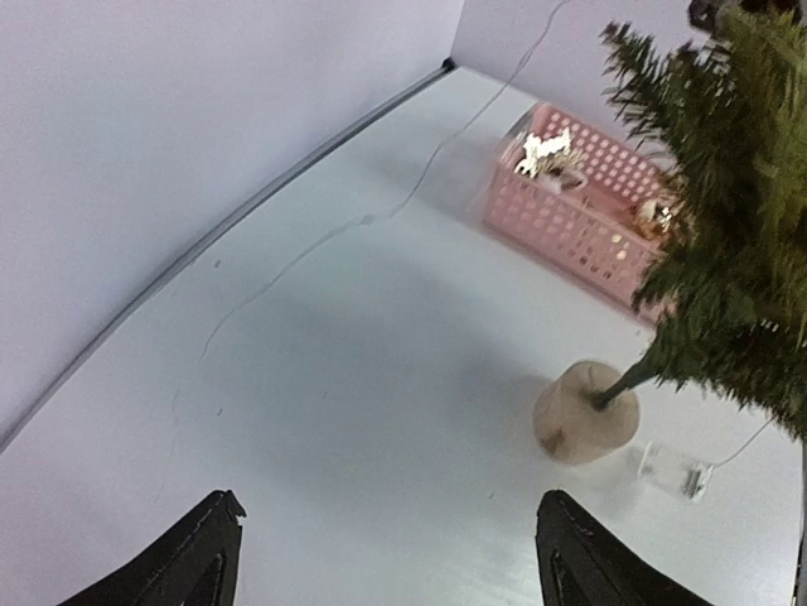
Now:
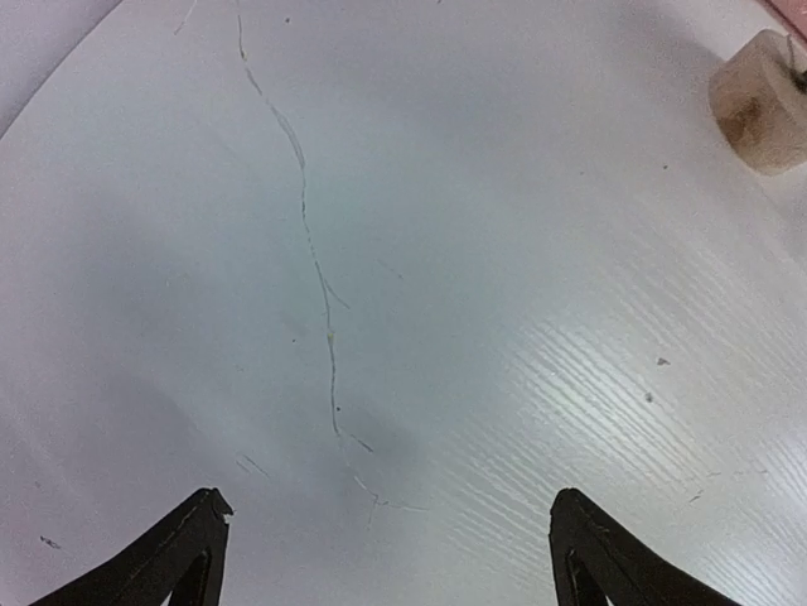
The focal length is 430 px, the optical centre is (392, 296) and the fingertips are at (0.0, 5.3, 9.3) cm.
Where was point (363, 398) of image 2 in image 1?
out of view
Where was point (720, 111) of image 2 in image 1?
[539, 434]
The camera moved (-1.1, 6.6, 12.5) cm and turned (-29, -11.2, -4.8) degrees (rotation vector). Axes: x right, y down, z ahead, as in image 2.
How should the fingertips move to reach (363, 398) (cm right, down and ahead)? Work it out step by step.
Match in image 1: out of view, so can't triangulate
Depth: about 16.5 cm
Right of the camera = (x - centre x) * depth / focal length = (363 - 392) * 16.5 / 430 = -1.1 cm
Down from the camera = (y - centre y) * depth / focal length = (398 - 296) * 16.5 / 430 = 3.9 cm
Offset = (right, down, depth) - fingertips = (-1.1, 3.9, 16.5) - (0.0, 5.3, 9.3) = (-1.1, -1.4, 7.2) cm
Between the fingers? no
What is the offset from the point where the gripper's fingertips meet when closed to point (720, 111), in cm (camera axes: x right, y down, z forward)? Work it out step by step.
Match in image 1: (539, 434)
Lens distortion: too large to triangulate
Depth: about 17.9 cm
Right of the camera: about 18.7 cm
Down from the camera: about -10.5 cm
Offset = (right, down, depth) - fingertips = (18.7, -10.5, 17.9) - (0.0, 5.3, 9.3) = (18.7, -15.8, 8.6) cm
Between the fingers? no
